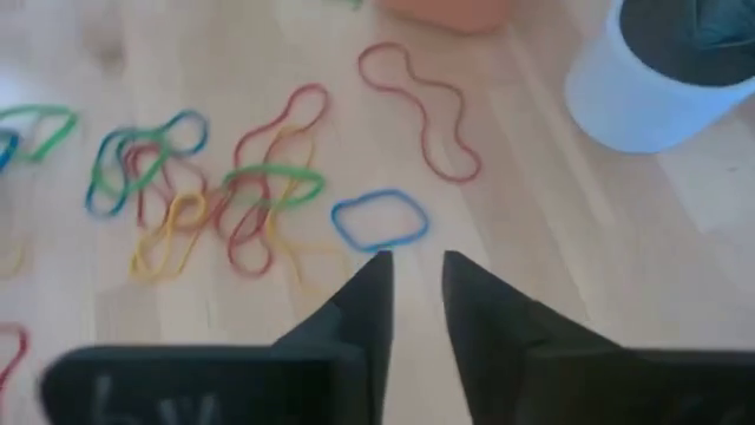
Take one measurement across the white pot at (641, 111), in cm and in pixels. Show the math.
True size: about 9.4 cm
Opposite edges: (580, 53), (705, 127)
Size in pixels = sqrt((705 - 580)^2 + (127 - 53)^2) = 145 px
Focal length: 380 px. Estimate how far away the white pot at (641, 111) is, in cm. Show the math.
Depth = focal length * true size / size in pixels = 380 * 9.4 / 145 = 24.6 cm
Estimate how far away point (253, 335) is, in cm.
26.3
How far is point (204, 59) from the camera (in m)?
0.336
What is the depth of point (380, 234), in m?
0.277
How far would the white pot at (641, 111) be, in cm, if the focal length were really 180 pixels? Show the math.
Depth = focal length * true size / size in pixels = 180 * 9.4 / 145 = 11.7 cm
